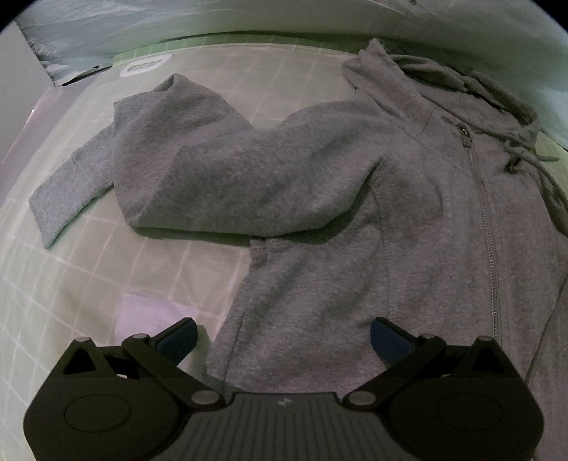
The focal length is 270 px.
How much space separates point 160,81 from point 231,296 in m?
0.309

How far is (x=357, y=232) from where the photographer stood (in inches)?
6.08

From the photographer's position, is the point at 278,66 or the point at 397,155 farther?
the point at 278,66

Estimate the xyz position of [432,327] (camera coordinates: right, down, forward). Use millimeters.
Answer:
(89, 39, 134)

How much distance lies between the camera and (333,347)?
5.16 inches

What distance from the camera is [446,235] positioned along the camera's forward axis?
0.156m

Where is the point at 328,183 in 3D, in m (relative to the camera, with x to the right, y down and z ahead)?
(0.027, -0.044, 0.146)

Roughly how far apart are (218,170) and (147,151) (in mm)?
115

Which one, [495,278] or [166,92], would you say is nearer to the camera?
[495,278]

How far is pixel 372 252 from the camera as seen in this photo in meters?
0.151

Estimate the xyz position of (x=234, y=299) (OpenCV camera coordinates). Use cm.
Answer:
(-2.6, 2.1, 14.3)

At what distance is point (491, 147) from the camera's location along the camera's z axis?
0.617 feet

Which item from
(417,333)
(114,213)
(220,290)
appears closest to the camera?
(417,333)

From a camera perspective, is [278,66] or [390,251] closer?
[390,251]

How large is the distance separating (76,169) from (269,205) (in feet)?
0.767

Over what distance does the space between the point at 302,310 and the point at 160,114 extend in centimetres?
21.4

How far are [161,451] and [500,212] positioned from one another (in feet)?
0.827

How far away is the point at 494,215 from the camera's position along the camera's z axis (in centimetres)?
16.2

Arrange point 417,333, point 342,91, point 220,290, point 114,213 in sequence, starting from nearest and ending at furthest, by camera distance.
point 417,333 → point 220,290 → point 114,213 → point 342,91

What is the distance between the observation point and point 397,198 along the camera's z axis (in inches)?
6.00

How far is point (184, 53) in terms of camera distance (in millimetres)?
292

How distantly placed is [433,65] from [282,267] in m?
0.336

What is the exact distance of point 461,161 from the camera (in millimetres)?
186
